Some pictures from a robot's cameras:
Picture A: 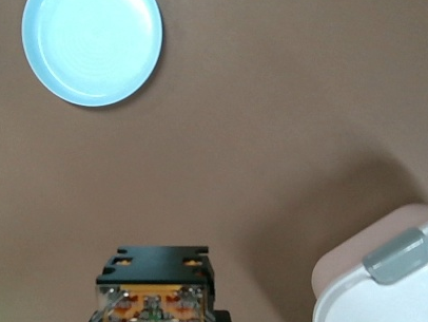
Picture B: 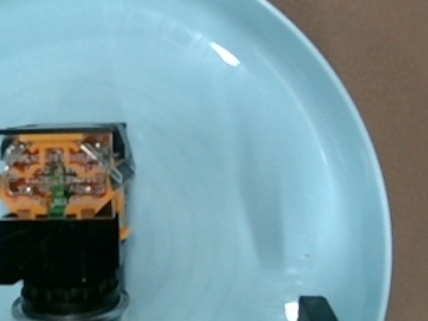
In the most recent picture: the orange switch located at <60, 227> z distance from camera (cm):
14.5
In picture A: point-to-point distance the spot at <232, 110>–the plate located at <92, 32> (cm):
21.4
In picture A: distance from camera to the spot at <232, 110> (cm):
55.8
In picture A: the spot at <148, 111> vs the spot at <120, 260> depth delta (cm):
42.0
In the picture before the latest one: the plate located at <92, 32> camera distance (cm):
54.8
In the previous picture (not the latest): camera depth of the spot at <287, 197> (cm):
57.0
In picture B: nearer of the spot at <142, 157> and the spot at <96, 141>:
spot at <96, 141>
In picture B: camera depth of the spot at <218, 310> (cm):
17.9
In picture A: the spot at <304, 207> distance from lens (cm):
57.1
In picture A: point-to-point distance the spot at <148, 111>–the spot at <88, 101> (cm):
8.0
